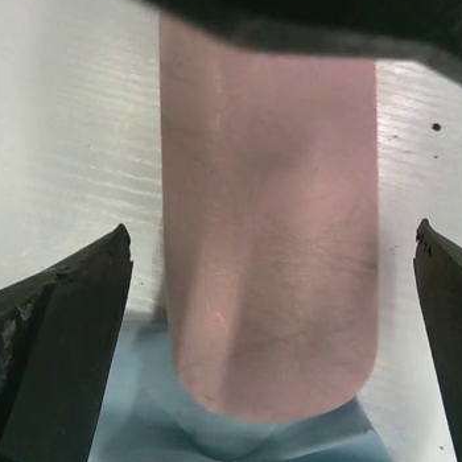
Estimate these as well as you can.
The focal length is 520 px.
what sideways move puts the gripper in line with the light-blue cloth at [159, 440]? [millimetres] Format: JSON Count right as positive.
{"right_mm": -38}

